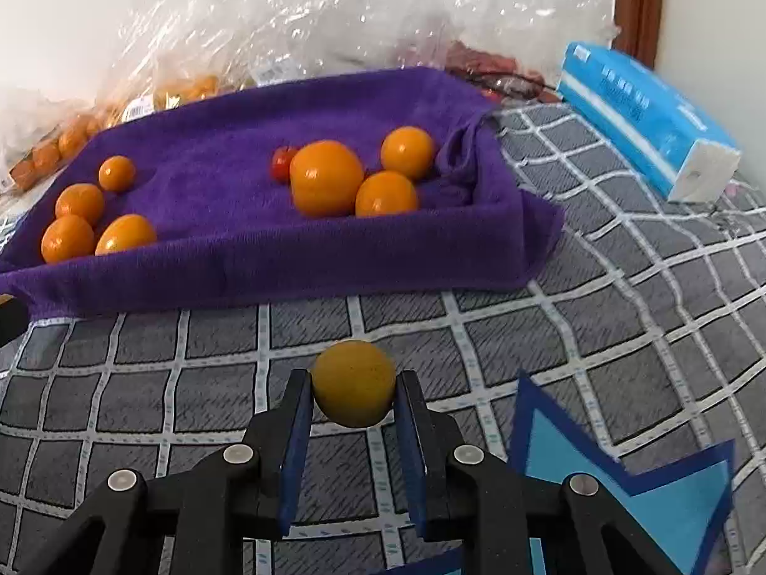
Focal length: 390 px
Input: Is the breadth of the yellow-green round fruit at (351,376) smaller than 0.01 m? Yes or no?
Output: No
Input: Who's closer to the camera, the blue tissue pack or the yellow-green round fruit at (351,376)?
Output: The yellow-green round fruit
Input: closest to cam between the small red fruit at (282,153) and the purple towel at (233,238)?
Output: The purple towel
